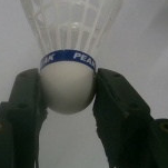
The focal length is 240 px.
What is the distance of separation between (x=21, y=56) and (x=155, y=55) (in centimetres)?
21.1

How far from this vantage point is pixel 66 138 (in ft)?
0.980

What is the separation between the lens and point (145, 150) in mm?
79

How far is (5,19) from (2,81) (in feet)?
0.254

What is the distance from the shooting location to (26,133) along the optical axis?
74 mm

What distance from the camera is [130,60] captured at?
366 mm

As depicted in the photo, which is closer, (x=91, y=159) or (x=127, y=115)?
(x=127, y=115)

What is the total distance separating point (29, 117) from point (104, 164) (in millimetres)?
265

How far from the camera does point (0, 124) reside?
0.069 meters

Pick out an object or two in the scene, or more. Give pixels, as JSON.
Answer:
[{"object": "cork", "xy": [67, 90]}]

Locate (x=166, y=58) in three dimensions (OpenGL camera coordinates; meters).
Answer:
(0.126, 0.041, -0.402)

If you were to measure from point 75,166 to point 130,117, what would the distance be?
9.50 inches

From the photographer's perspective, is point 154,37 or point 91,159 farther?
point 154,37

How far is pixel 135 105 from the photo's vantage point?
0.082 m

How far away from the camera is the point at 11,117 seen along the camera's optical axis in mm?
74

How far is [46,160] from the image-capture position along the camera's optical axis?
282 millimetres

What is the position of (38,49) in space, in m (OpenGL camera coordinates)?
(-0.058, 0.043, -0.297)

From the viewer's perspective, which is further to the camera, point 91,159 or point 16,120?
point 91,159
